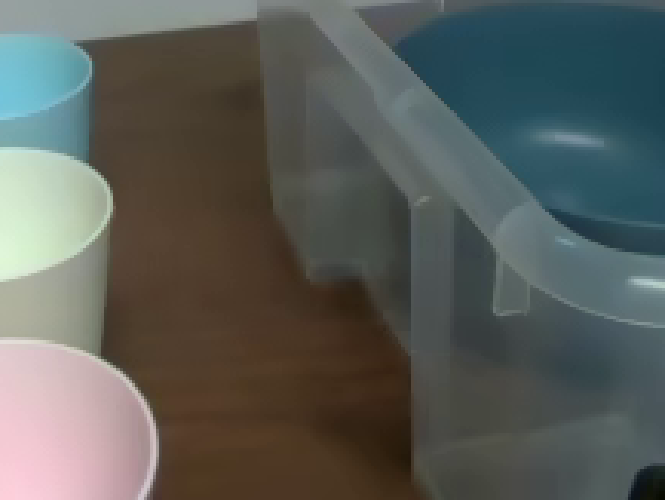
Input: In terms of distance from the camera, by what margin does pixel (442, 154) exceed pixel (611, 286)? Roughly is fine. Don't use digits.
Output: Three centimetres
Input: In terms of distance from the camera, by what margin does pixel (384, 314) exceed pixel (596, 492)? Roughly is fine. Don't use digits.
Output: Fourteen centimetres
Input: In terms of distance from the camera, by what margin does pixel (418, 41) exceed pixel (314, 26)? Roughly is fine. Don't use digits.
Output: Ten centimetres
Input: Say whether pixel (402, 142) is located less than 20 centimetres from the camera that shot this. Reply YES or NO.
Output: NO
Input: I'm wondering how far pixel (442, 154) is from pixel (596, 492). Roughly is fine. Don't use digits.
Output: Nine centimetres
